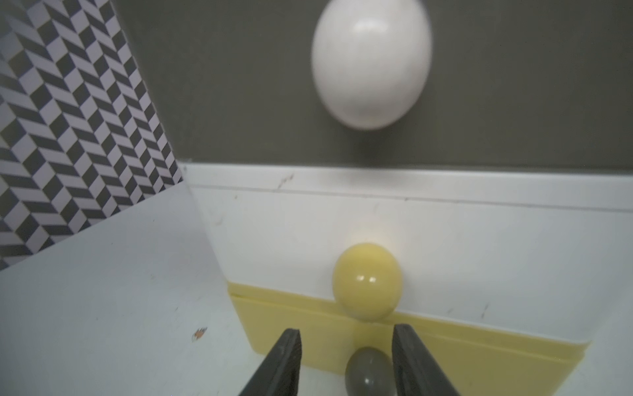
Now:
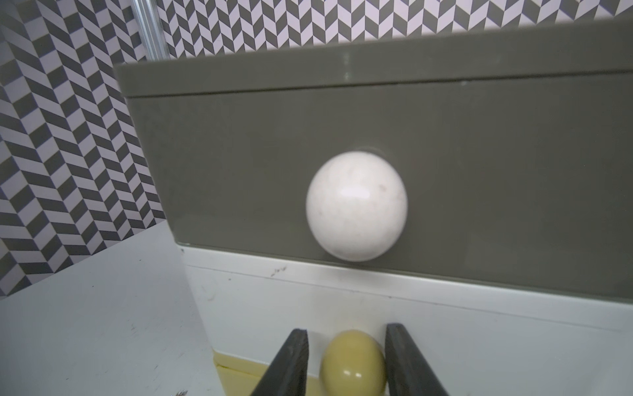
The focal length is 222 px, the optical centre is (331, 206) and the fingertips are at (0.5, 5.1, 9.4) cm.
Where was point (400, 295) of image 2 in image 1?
[417, 195]
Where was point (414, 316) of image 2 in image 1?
[432, 218]
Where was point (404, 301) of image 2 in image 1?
[422, 202]
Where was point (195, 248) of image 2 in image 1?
[197, 164]
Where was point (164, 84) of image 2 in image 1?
out of view
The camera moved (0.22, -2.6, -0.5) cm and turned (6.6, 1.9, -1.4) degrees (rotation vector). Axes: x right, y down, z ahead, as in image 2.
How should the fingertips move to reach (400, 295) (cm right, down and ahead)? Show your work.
Same point in image 1: (417, 195)
Lens distortion: small, but non-square pixels can throw off triangulation
Estimated depth ≈ 8.4 cm
Right of the camera ≈ 2.6 cm
Down from the camera ≈ 3.2 cm
Offset = (right, down, depth) − fingertips = (2.6, 3.2, 8.4) − (0.5, 5.1, 9.4) = (2.1, -1.9, -1.0) cm
Between the fingers? no
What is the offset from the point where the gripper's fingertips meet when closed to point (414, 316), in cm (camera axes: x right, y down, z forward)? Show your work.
Same point in image 1: (432, 218)
Lens distortion: small, but non-square pixels can throw off triangulation
Estimated depth ≈ 8.6 cm
Right of the camera ≈ 3.2 cm
Down from the camera ≈ 4.0 cm
Offset = (right, down, depth) − fingertips = (3.2, 4.0, 8.6) − (0.5, 5.1, 9.4) = (2.7, -1.1, -0.8) cm
Between the fingers? maybe
